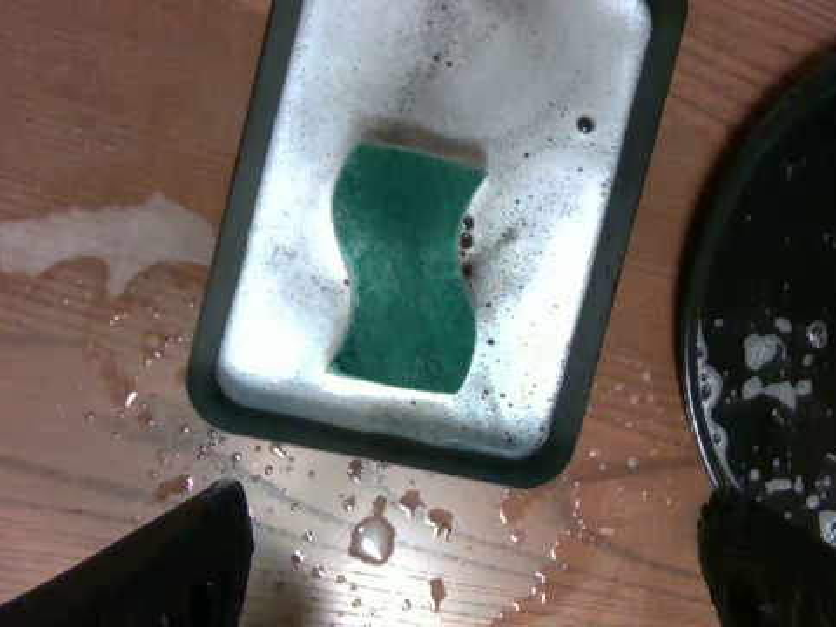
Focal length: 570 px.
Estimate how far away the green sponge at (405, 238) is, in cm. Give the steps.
Actual span ≈ 11.4 cm
Opposite edges: (396, 386), (411, 150)
Span in pixels = √((411 − 396)² + (386 − 150)²) = 236 px
Distance from the camera = focal length × actual span / span in pixels = 570 × 11.4 / 236 = 27.5 cm
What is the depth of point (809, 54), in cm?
32.6
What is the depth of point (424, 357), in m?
0.275
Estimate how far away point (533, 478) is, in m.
0.288
